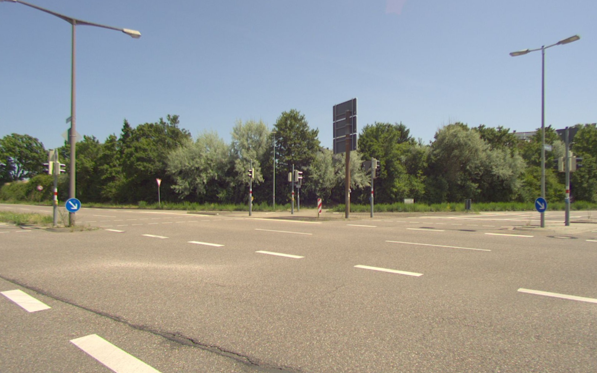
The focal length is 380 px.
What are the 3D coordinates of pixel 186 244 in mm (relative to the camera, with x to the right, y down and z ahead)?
(-3155, 1592, 10676)

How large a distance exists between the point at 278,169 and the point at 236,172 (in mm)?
5434

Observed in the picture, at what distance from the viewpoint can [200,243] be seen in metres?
10.9

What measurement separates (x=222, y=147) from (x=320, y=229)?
1089 inches

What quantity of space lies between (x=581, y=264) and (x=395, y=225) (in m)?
9.12

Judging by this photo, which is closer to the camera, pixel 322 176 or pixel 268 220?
pixel 268 220

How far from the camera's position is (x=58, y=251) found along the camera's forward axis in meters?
9.54

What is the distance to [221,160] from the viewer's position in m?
39.3

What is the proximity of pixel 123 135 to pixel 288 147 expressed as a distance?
25036 millimetres

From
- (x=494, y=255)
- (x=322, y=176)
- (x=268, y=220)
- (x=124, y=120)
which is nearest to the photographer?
(x=494, y=255)

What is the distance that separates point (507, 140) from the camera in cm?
4594

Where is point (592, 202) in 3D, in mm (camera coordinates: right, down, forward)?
(31242, 1647, 40632)

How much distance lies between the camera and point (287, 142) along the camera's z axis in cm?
3757

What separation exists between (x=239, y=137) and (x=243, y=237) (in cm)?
2756

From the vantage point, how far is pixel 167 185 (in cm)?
4179

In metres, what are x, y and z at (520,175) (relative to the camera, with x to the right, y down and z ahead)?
(25.34, -1.24, 43.70)

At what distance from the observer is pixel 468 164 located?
145 ft

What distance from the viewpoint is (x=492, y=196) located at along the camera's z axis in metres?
44.4

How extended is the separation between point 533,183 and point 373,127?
22351 millimetres

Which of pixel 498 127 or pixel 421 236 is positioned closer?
pixel 421 236

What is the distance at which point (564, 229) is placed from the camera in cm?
1369

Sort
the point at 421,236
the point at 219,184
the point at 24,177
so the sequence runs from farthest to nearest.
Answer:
the point at 24,177 → the point at 219,184 → the point at 421,236

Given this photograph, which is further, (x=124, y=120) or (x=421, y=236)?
(x=124, y=120)
